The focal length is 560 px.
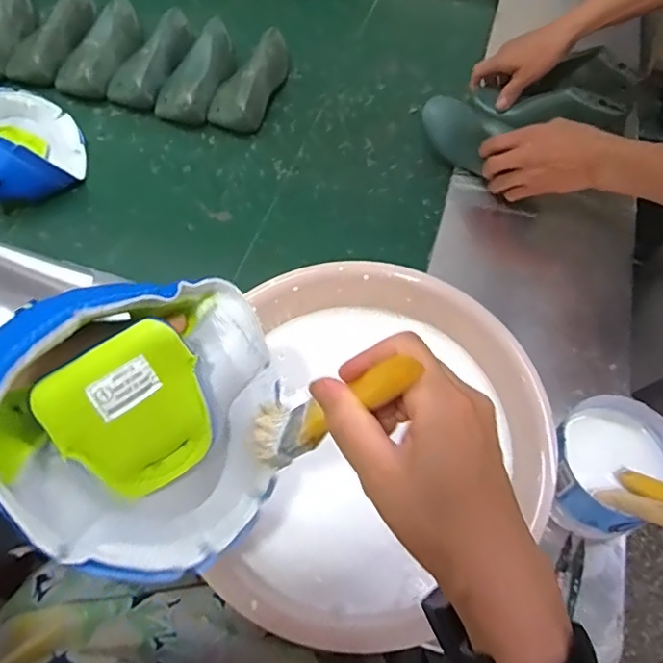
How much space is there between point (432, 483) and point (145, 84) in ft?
2.661

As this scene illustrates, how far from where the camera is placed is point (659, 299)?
679 millimetres

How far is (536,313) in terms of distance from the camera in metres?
0.661

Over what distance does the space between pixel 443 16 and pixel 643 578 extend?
1.200 metres

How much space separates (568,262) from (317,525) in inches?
17.69

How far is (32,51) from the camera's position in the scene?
858mm

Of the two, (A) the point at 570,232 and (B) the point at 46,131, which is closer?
(A) the point at 570,232

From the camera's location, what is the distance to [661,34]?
91.2cm

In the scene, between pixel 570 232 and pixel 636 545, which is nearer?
pixel 570 232

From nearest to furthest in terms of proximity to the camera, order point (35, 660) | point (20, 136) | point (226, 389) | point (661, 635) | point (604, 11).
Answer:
1. point (226, 389)
2. point (35, 660)
3. point (604, 11)
4. point (20, 136)
5. point (661, 635)

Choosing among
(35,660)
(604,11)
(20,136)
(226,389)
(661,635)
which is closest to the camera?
(226,389)

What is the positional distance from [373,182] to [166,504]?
552 mm

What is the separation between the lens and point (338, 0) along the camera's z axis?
1.026 metres

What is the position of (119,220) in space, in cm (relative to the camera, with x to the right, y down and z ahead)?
(-28.0, -14.7, 74.9)

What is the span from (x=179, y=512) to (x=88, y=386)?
0.120 meters

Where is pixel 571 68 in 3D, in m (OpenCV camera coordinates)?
(0.348, -0.381, 0.788)

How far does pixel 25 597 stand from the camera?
548 millimetres

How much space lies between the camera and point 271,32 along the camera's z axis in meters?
0.858

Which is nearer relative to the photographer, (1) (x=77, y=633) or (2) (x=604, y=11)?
(1) (x=77, y=633)

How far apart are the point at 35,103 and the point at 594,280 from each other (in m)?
0.825

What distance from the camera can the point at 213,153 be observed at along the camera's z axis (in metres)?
0.825

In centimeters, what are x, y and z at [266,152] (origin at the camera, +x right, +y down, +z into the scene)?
(-9.7, -26.7, 82.9)

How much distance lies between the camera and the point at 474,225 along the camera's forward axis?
727mm
